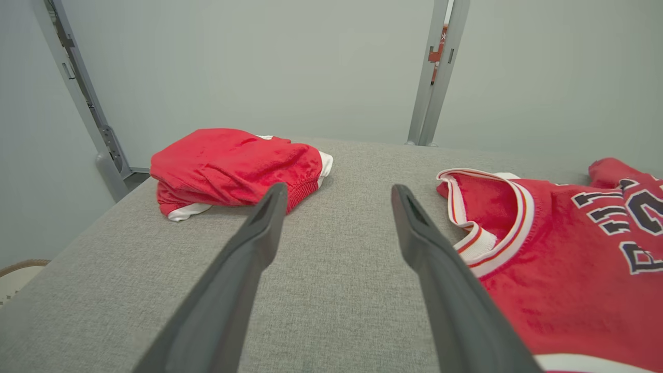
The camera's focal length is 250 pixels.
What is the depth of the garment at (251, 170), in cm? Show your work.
Actual size ≈ 18.9 cm
Endpoints: (154, 177), (331, 165)
Size in pixels = √((331 - 154)² + (177 - 165)²) = 177 px
Depth = focal length · actual size / size in pixels = 250 · 18.9 / 177 = 26.7 cm
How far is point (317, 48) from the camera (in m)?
0.646
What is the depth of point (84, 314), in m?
0.186
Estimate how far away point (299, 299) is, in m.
0.198
